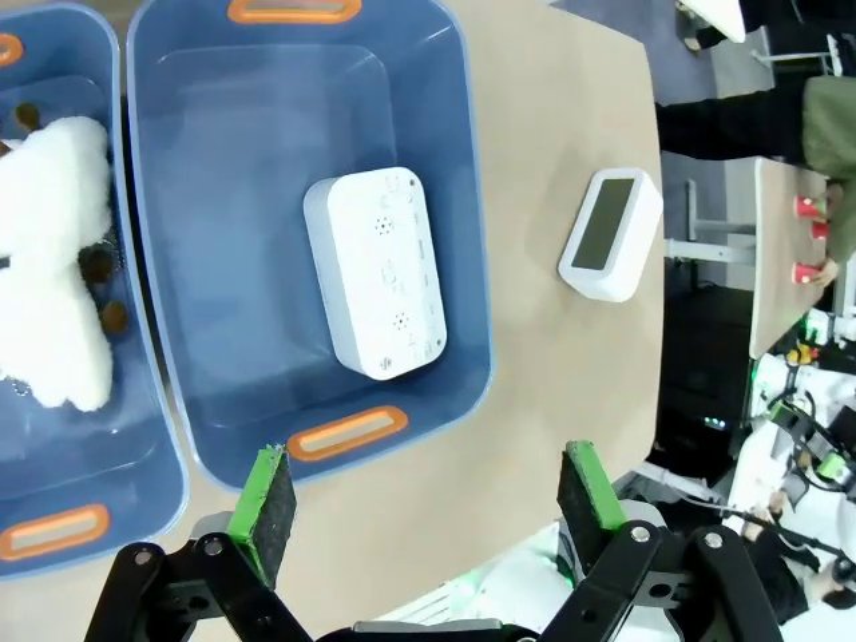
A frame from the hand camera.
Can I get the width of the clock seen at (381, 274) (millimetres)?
approx. 80 millimetres
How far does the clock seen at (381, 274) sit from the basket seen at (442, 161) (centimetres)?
approx. 8.8 centimetres
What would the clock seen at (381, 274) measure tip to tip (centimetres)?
approx. 13.7 centimetres
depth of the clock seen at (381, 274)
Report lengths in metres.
approx. 0.311 metres
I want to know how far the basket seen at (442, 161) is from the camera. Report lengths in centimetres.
approx. 31.7 centimetres
